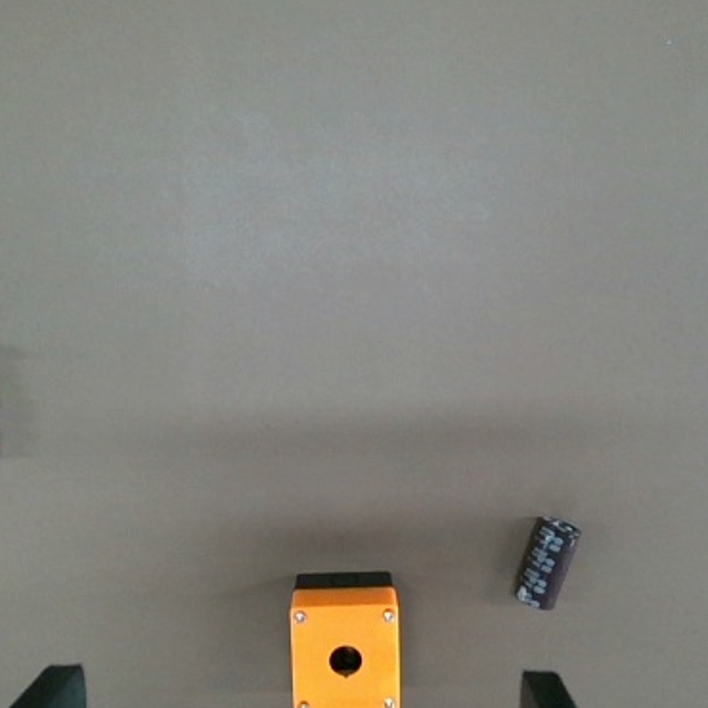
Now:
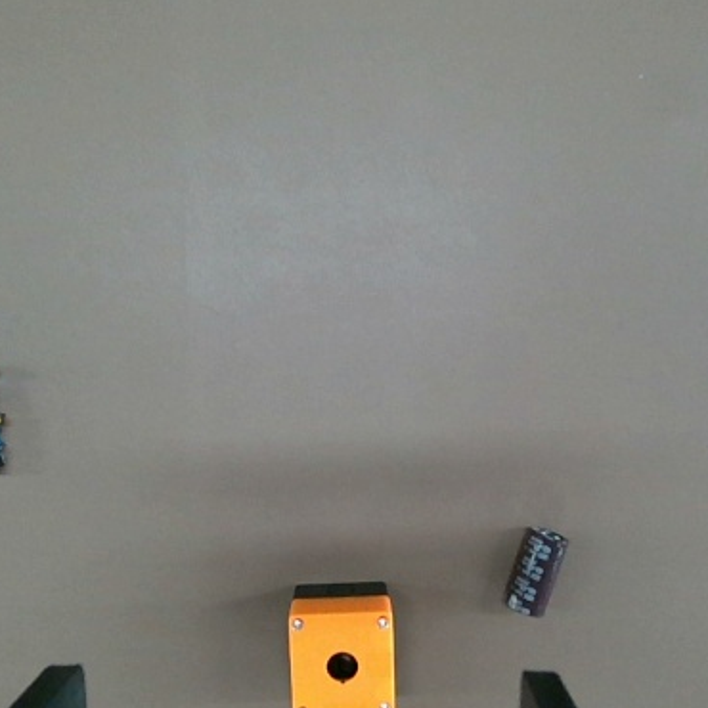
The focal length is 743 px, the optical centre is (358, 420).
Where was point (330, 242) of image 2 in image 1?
[336, 216]
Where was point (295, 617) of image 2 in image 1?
[297, 609]
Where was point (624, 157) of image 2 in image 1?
[649, 129]
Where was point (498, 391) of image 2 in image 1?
[511, 375]
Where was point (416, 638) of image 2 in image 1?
[421, 630]
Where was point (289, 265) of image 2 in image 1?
[293, 240]
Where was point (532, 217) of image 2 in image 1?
[550, 191]
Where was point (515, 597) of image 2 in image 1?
[525, 590]
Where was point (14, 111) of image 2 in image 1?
[1, 73]
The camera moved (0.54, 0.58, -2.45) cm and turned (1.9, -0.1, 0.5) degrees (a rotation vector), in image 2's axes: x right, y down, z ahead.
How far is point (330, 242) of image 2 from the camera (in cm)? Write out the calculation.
Match in image 1: (336, 216)
Lens distortion: small
Corrected for the turn = (336, 216) rotated by (-1.9, 0.1, -0.5) degrees = (336, 242)
Disparity in x = 336 - 330 = 6 px, too small to triangulate
Depth ~ 53.4 cm
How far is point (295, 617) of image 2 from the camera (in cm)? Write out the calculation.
Match in image 1: (297, 609)
Lens distortion: small
Corrected for the turn = (297, 609) rotated by (-1.9, 0.1, -0.5) degrees = (300, 636)
Disparity in y = 636 - 617 = 19 px
Pixels from centre = 636 - 420 = 216 px
Depth = (focal length * move down - pixels from centre * move ahead) / disparity = (743 * 0.58 - 216 * (-2.45)) / 19 = (430.94 - (-529.2)) / 19 = 960.14 / 19 = 50.5 cm
